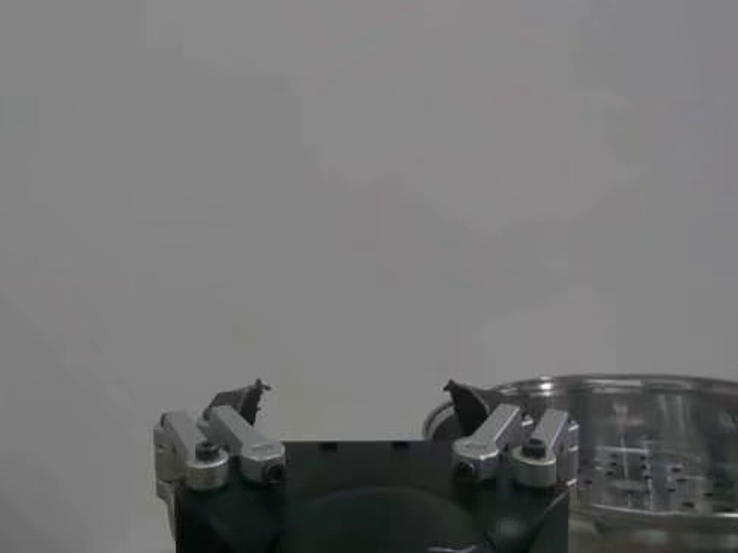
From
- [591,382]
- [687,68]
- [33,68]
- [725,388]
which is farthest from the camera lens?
[687,68]

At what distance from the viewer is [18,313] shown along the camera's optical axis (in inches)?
23.61

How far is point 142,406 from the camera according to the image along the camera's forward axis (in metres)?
0.63

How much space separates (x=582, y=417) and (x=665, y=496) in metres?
0.09

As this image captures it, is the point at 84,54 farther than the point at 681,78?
No

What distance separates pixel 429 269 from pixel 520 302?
0.13 meters

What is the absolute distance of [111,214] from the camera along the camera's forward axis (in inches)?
23.62

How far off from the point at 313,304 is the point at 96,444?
345 millimetres

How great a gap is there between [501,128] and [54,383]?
662 millimetres

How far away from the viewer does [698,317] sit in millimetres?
681

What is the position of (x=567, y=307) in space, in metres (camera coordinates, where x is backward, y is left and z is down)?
(-0.667, -0.258, 0.040)

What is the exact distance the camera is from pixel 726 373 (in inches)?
27.25

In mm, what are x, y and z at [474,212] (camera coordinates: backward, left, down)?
(-643, -132, -81)

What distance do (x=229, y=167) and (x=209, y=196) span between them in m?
0.04

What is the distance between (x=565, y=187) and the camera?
2.124ft

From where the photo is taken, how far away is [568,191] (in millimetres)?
648

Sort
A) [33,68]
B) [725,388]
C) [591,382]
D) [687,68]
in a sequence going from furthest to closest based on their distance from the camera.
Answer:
1. [687,68]
2. [33,68]
3. [591,382]
4. [725,388]

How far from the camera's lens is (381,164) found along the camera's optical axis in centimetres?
62.5

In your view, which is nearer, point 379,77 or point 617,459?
point 617,459

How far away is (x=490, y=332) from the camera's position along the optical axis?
2.176 feet

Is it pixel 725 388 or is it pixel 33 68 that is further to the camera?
pixel 33 68

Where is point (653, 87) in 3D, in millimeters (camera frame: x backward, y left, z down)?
(-639, -351, -234)

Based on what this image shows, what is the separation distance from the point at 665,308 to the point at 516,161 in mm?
279
